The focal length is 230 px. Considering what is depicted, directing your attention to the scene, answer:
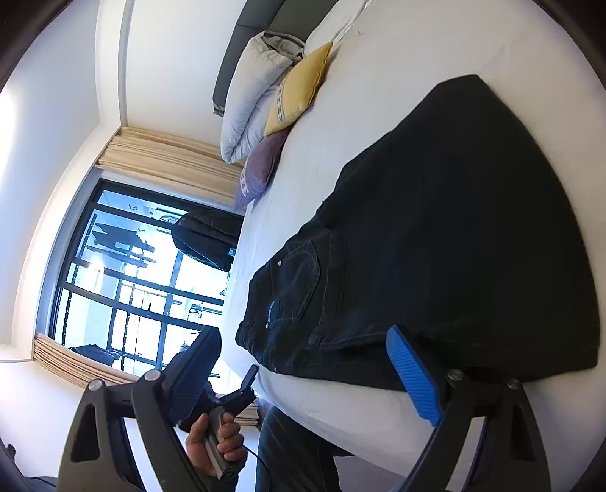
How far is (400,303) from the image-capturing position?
0.160 meters

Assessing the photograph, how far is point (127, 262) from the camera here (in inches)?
86.79

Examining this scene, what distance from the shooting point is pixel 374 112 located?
305mm

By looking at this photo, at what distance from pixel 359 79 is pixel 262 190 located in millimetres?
640

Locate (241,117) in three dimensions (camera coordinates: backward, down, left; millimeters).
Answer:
(-1276, -936, 403)

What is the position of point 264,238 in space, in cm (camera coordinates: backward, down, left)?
(-71.4, -6.9, 12.0)

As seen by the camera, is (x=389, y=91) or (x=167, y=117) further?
(x=167, y=117)

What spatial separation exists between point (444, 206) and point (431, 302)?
66mm

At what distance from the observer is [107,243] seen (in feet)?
6.706

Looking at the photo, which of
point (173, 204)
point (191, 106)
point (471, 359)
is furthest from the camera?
point (173, 204)

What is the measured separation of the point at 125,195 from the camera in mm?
1981

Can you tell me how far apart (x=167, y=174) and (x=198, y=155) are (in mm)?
395

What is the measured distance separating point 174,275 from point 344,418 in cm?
279.6

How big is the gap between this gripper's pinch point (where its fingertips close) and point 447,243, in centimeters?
10.5

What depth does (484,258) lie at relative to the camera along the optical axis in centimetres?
10.4

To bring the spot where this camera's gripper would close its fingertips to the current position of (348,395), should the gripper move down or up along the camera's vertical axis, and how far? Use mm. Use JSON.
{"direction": "down", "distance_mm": 90}

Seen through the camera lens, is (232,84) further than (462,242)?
Yes

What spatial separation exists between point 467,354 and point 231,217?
6.662ft

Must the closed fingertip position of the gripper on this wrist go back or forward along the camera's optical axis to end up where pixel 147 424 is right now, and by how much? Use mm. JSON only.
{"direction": "back", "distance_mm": 86}

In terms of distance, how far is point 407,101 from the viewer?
0.233m

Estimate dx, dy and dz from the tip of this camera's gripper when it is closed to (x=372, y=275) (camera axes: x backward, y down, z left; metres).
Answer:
(-0.070, -0.024, -0.060)

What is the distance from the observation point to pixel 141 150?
1892 mm

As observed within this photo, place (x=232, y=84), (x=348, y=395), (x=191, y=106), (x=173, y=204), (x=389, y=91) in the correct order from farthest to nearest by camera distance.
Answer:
(x=173, y=204)
(x=191, y=106)
(x=232, y=84)
(x=389, y=91)
(x=348, y=395)

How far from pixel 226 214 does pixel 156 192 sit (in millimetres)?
1016

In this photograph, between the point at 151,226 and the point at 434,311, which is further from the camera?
the point at 151,226

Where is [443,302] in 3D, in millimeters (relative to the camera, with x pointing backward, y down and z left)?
(-125, 26, -87)

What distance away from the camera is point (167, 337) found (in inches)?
100.63
